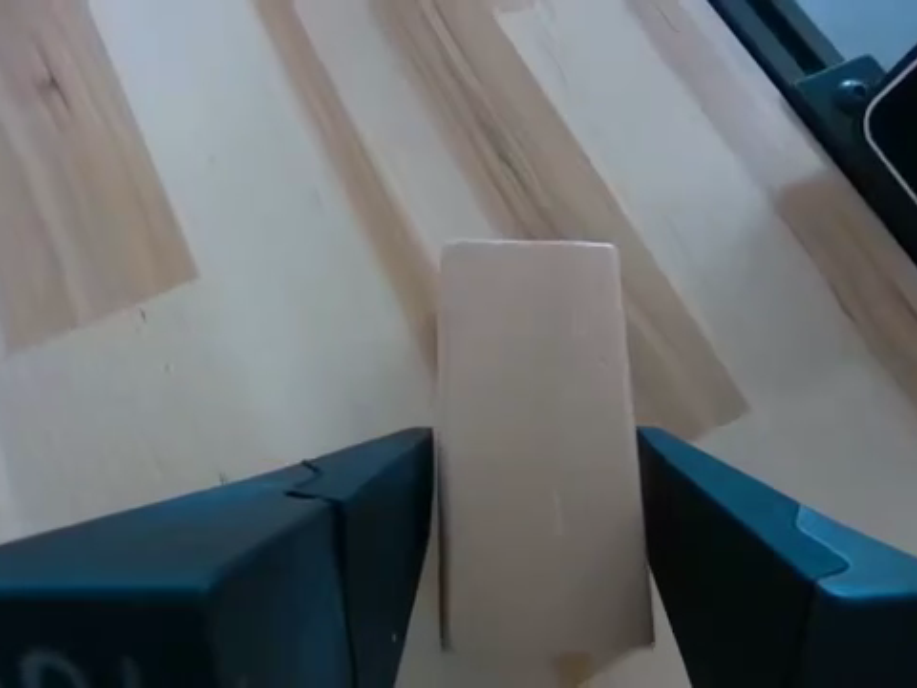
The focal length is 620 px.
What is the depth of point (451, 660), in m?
0.103
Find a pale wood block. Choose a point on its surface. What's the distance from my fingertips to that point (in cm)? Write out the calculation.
Where the fingertips would meet: pixel (531, 458), depth ≈ 11.0 cm
Pale wood block: pixel (547, 595), depth ≈ 8.7 cm
Forward = object depth - fingertip depth = 8.7 - 11.0 = -2.3 cm
Right of the fingertips ≈ 0.0 cm
Down from the fingertips ≈ 1.5 cm
Distance = √(forward² + right² + down²) = √((-2.3)² + 0.0² + 1.5²) = 2.7 cm
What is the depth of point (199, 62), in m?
0.142
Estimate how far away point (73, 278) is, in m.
0.123
